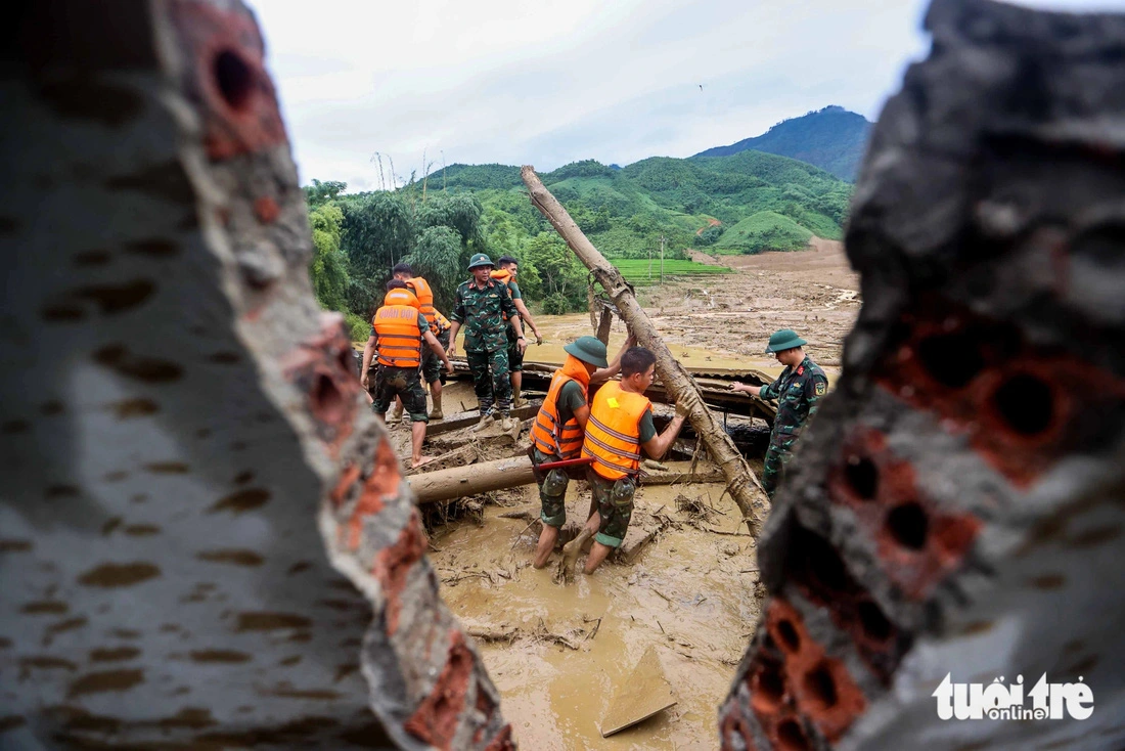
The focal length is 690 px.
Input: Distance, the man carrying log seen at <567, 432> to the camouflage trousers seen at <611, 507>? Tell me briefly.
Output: About 0.60 m.
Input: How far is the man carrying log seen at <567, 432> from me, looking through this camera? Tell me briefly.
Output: Roughly 4.72 m from the viewpoint.
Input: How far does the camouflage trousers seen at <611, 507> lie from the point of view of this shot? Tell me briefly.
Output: About 4.50 m.
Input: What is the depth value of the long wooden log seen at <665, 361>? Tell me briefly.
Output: 4.82 m, roughly.
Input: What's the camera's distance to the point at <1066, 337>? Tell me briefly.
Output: About 1.51 m.
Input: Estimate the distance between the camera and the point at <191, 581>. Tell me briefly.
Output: Approximately 1.83 m.
